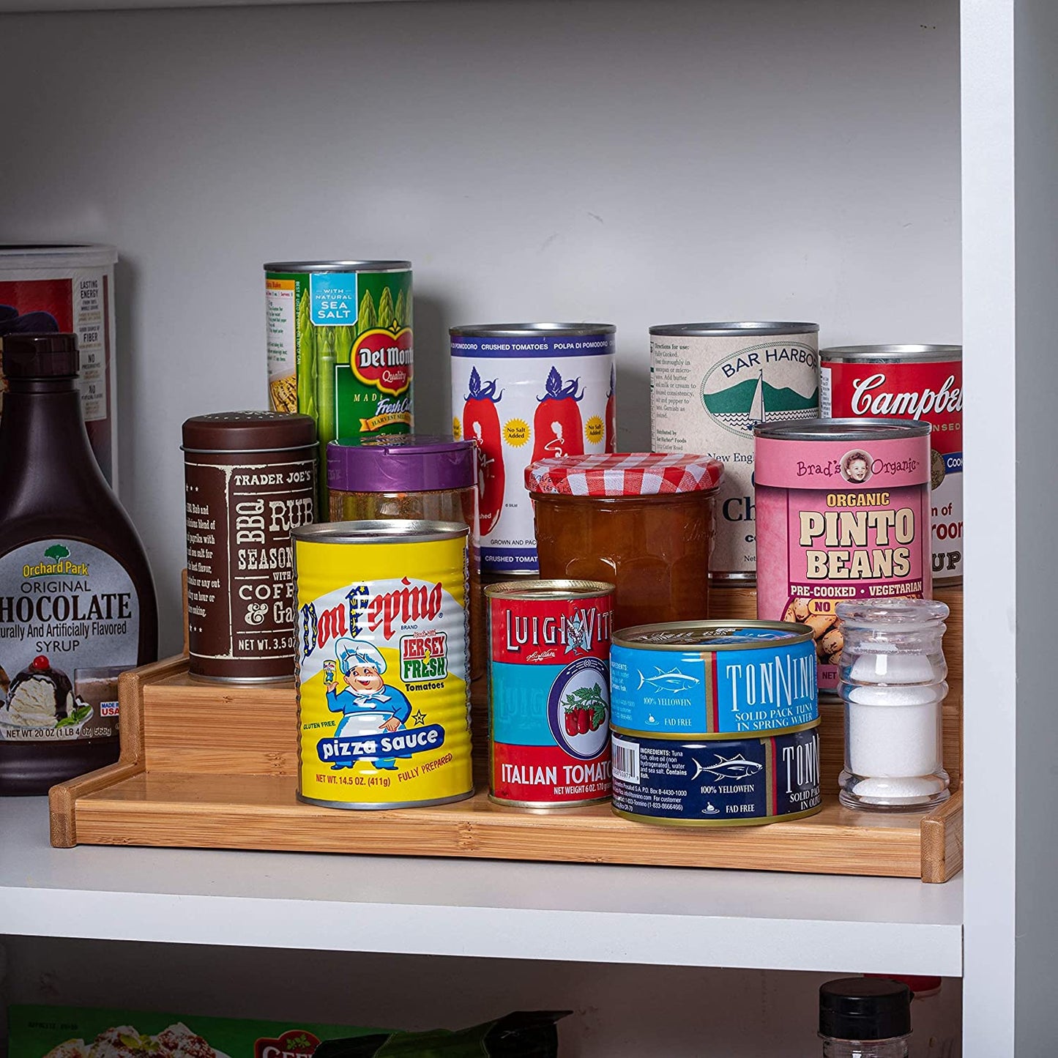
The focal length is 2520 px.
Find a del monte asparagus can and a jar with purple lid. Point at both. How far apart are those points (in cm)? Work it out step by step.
Del monte asparagus can: pixel (341, 347), depth ≈ 114.4 cm
Jar with purple lid: pixel (411, 495), depth ≈ 109.7 cm
Gap across the image ≈ 7.6 cm
Depth gap = 114.4 - 109.7 = 4.7 cm
Distance = √(gap across the image² + depth gap²) = √(7.6² + 4.7²) = 8.9 cm
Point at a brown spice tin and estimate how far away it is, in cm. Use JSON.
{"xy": [244, 539], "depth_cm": 111.4}
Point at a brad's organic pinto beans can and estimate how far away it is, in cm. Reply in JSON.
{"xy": [839, 520], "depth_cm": 104.1}
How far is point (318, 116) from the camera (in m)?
1.292
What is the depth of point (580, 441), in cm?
112.4
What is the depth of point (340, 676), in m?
1.034
